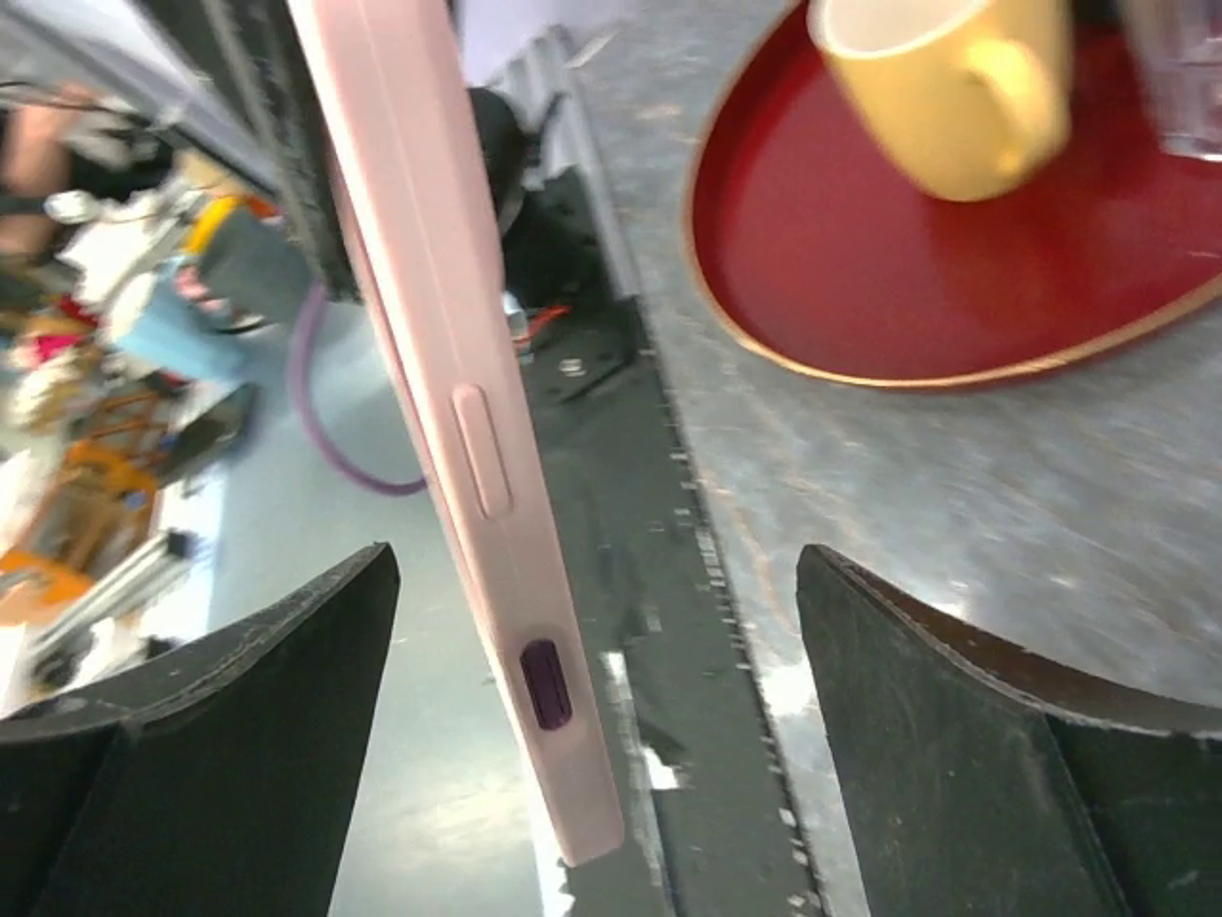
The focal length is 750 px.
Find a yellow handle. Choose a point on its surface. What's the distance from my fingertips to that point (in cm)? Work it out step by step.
Where the fingertips would meet: pixel (597, 564), depth ~ 14.9 cm
Yellow handle: pixel (1033, 104), depth ~ 24.2 cm
Forward = object depth - fingertip depth = 24.2 - 14.9 = 9.3 cm
Right of the fingertips ~ 14.1 cm
Down from the fingertips ~ -13.7 cm
Straight-line distance = sqrt(forward**2 + right**2 + down**2) = sqrt(9.3**2 + 14.1**2 + (-13.7)**2) = 21.7 cm
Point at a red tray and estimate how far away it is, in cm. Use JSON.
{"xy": [846, 276], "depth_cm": 36.9}
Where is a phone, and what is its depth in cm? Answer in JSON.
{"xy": [409, 180], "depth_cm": 7.0}
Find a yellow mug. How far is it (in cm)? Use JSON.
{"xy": [957, 85], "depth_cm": 26.8}
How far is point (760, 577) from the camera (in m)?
0.336
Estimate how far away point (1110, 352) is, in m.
0.282
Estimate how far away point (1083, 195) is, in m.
0.310
